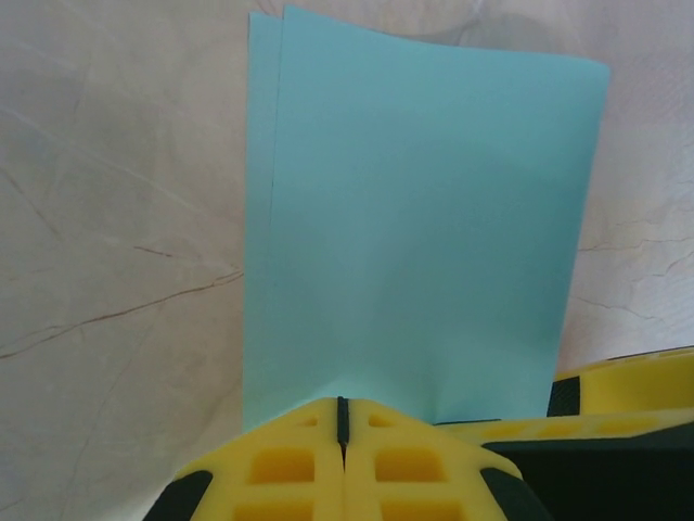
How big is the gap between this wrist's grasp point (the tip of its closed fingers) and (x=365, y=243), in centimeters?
4.1

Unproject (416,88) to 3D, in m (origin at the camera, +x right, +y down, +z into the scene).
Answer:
(0.018, -0.041, 0.100)

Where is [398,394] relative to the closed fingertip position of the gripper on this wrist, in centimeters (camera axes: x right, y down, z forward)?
(1.5, 0.2, 2.6)

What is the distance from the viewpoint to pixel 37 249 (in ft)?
0.225

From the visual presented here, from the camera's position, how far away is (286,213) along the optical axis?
3.55 inches

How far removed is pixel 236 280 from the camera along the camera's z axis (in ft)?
0.287

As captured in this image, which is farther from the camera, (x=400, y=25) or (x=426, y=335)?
(x=426, y=335)

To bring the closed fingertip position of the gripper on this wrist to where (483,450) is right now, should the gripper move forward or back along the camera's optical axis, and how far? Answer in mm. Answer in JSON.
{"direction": "back", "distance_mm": 25}

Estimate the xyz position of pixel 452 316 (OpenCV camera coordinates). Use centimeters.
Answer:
(3.3, 1.6, 12.4)

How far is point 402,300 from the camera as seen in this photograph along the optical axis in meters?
0.112

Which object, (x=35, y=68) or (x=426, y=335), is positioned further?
(x=426, y=335)

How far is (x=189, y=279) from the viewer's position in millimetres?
82

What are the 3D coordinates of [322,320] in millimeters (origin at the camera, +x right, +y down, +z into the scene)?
(-4, 14, 101)

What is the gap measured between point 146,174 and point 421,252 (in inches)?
2.68

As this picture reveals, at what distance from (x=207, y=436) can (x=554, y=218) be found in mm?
123

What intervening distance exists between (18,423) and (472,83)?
4.78 inches

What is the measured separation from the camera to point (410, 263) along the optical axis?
4.37 inches

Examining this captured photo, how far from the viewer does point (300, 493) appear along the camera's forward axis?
58mm

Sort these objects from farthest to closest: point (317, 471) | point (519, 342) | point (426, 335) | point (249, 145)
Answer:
point (519, 342) > point (426, 335) > point (249, 145) > point (317, 471)

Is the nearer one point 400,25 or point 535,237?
point 400,25

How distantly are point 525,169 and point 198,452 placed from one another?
116 mm

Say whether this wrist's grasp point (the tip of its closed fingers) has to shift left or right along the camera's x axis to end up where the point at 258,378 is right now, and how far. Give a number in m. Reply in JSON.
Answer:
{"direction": "left", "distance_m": 0.019}

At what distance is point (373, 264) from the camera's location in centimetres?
10.5

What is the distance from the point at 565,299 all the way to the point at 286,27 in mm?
133

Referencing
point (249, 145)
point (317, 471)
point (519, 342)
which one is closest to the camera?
point (317, 471)

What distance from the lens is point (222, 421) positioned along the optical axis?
0.093 metres
